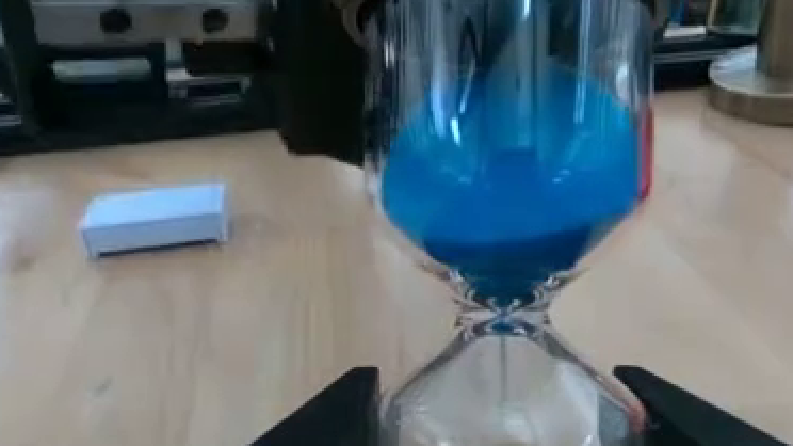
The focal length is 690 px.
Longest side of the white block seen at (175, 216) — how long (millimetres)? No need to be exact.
62

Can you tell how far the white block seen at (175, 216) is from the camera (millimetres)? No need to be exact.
302

